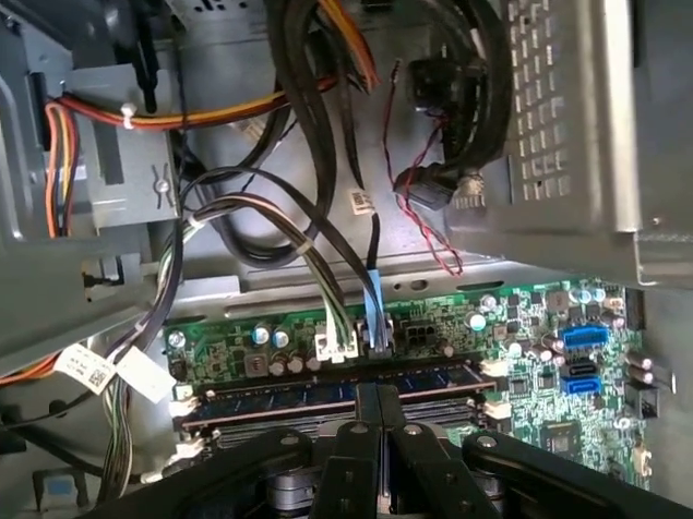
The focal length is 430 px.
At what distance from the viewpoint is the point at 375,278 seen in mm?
202

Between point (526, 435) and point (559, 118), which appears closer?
point (559, 118)

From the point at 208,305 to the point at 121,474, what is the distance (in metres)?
0.095

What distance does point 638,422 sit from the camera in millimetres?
228

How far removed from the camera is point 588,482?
0.086 m

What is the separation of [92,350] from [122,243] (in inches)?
1.92

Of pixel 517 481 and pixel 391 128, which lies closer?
pixel 517 481

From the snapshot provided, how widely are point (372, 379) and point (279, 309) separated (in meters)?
0.059

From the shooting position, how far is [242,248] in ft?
0.731

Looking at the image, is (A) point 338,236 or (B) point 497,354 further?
(B) point 497,354

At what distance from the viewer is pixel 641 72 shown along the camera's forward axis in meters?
0.212

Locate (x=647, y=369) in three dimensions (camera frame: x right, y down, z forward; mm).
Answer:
(155, 56, 218)

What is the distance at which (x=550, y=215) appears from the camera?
117 millimetres

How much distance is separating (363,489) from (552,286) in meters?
0.175

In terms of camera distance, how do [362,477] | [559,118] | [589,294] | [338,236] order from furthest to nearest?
1. [589,294]
2. [338,236]
3. [559,118]
4. [362,477]

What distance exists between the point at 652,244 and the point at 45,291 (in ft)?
0.541

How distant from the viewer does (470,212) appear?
18.3cm

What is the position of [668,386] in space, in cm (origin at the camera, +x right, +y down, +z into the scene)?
(16.0, 6.3, 21.1)

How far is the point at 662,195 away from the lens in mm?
208

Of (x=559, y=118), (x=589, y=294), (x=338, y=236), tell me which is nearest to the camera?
(x=559, y=118)

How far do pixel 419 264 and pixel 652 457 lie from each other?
16.3 centimetres

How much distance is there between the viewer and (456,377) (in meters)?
0.202

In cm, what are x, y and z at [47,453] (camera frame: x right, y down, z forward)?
(-16.1, 10.4, 22.9)
